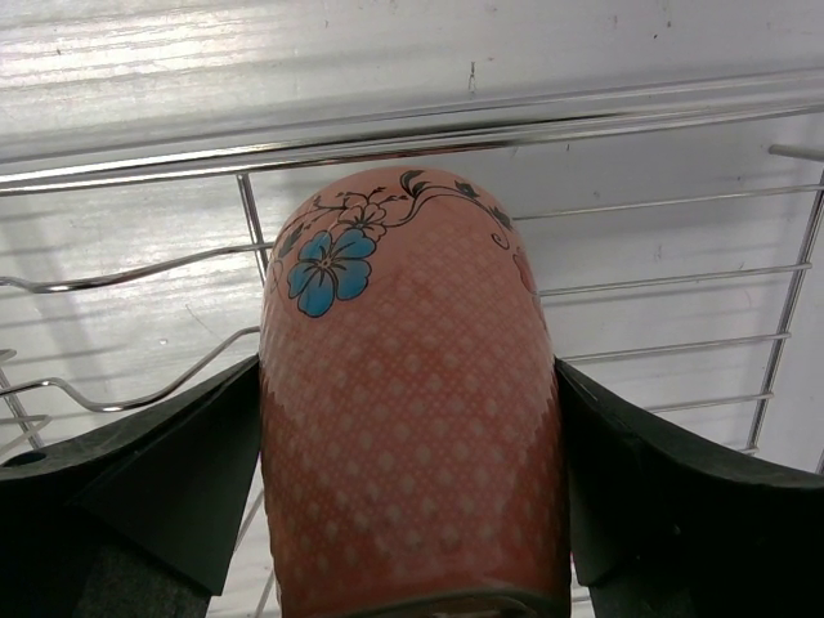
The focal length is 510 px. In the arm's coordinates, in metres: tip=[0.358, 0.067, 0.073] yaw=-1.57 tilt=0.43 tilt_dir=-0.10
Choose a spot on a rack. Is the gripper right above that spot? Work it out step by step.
Rack: pixel (505, 122)
Going straight down, the gripper lands at: (404, 284)
Offset right in the image ≈ 0.037 m
Offset up in the image ≈ 0.063 m
Image right, in the arm's axes = (cos(yaw), sin(yaw)) = (cos(-1.57), sin(-1.57)) = (0.001, -1.000)
Image up, in the arm's axes = (-sin(yaw), cos(yaw)) = (1.000, 0.001)
Move = offset right * image right + offset up * image up = 0.037 * (0.001, -1.000) + 0.063 * (1.000, 0.001) = (0.063, -0.037) m
Goal = tip + move = (0.358, 0.067) + (0.063, -0.037) = (0.421, 0.030) m
Length of the move = sqrt(0.063^2 + (-0.037)^2) = 0.073 m
Lined up (within 0.02 m)? 0.073 >= 0.02, so no
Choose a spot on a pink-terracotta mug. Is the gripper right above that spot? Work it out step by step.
Pink-terracotta mug: pixel (416, 477)
Going straight down, the gripper lands at: (404, 284)
Offset right in the image ≈ 0.002 m
Offset up in the image ≈ 0.020 m, ignoring height (the point only appears below the landing spot because of the viewpoint)
Image right, in the arm's axes = (cos(yaw), sin(yaw)) = (cos(-1.57), sin(-1.57)) = (0.001, -1.000)
Image up, in the arm's axes = (-sin(yaw), cos(yaw)) = (1.000, 0.001)
Move = offset right * image right + offset up * image up = 0.002 * (0.001, -1.000) + 0.020 * (1.000, 0.001) = (0.020, -0.002) m
Goal = tip + move = (0.358, 0.067) + (0.020, -0.002) = (0.378, 0.065) m
Length of the move = sqrt(0.020^2 + (-0.002)^2) = 0.02010 m
Lined up (within 0.02 m)? 0.02010 >= 0.02, so no
